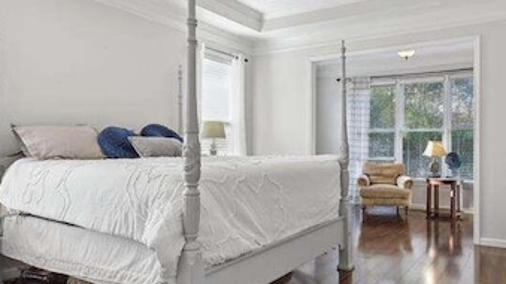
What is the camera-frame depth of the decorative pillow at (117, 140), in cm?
340.8
